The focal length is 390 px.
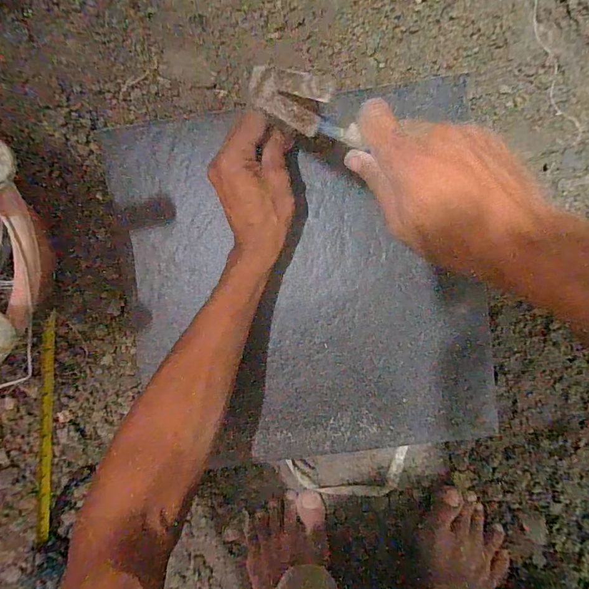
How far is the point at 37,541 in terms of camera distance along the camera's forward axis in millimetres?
453

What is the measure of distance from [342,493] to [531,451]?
228 mm

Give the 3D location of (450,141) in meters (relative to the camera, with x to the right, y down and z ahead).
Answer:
(0.096, -0.094, 0.239)

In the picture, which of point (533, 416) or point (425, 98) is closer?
point (425, 98)

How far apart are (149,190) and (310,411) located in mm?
308

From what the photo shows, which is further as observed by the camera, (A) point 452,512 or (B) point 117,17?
(A) point 452,512

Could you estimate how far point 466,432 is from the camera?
452 mm

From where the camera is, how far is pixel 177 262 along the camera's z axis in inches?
17.01

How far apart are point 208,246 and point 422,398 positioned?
0.973 feet

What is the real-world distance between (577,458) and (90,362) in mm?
581

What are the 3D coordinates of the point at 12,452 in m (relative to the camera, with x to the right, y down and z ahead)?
(-0.341, 0.190, 0.466)

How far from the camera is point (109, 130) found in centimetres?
42.4

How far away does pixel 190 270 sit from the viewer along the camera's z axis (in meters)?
0.43

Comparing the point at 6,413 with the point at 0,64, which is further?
the point at 6,413

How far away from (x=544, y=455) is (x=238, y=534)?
38.0 cm

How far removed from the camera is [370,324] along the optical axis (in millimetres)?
433

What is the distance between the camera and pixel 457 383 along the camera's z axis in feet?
1.46

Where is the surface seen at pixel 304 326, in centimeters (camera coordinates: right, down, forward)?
(1.2, 3.6, 43.6)

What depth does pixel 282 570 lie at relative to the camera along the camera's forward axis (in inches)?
18.80

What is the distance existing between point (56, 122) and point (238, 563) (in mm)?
561

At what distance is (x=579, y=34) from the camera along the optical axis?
0.39m
